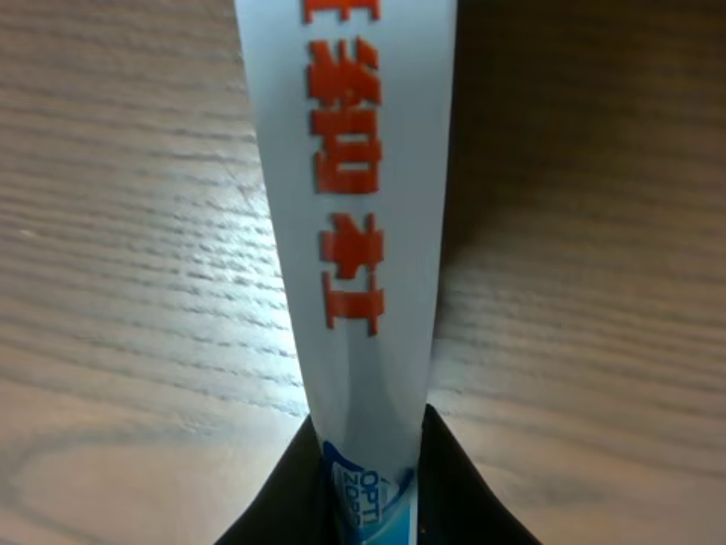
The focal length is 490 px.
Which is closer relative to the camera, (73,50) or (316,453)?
(316,453)

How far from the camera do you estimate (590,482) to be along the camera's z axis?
14.0 centimetres

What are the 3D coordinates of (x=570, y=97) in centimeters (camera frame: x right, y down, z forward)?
(4.1, -3.4, 9.6)

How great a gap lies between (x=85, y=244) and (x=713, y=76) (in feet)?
0.464

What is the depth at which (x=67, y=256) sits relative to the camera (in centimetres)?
12.3

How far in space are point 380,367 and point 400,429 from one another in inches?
0.45

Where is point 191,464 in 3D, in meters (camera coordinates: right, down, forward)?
(-0.053, 0.060, 0.152)

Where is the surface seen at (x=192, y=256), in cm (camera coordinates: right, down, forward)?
(-4.1, -0.4, 12.0)

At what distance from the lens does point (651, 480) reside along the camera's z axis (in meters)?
0.138

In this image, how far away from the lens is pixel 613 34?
9.0 cm

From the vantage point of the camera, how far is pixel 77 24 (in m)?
0.098

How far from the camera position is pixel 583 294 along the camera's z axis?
0.114 meters

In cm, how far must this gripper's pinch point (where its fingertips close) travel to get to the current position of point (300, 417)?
4.8

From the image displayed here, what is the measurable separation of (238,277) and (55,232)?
47mm

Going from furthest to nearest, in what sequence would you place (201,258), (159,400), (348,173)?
1. (159,400)
2. (201,258)
3. (348,173)

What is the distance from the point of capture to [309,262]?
0.209 ft

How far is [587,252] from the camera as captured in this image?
4.31 inches

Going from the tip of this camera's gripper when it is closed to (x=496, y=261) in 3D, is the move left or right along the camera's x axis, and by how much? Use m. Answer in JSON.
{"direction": "right", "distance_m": 0.031}

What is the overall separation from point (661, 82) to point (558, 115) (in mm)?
19

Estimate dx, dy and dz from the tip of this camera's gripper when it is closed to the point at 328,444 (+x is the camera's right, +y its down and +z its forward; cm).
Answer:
(-0.5, -0.9, -2.2)

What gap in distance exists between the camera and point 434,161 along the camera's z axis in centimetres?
6.1

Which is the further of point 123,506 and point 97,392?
point 123,506

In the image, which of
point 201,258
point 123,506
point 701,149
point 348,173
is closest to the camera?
point 348,173

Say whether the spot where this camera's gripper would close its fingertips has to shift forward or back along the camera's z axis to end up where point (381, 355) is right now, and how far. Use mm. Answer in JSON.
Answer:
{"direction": "back", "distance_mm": 28}

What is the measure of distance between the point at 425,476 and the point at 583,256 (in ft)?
0.215

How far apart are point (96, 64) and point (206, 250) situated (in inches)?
1.79

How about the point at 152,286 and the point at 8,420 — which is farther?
the point at 8,420
